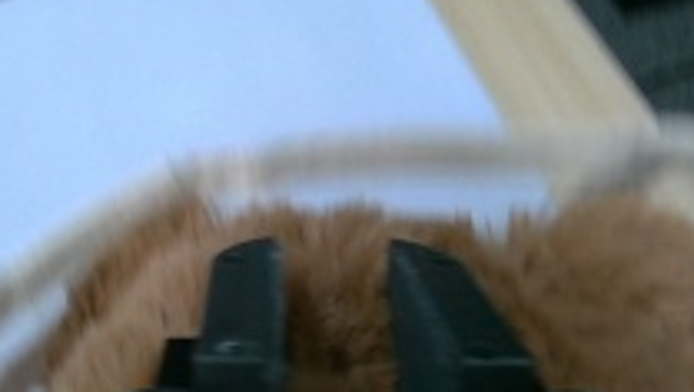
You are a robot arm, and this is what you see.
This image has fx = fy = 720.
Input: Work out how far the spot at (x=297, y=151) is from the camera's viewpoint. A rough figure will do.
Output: approx. 37 centimeters
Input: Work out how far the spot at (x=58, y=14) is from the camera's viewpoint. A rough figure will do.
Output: approx. 41 centimeters
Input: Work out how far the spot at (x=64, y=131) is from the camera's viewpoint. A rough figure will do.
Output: approx. 37 centimeters
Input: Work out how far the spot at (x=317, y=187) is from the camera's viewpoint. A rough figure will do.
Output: approx. 36 centimeters
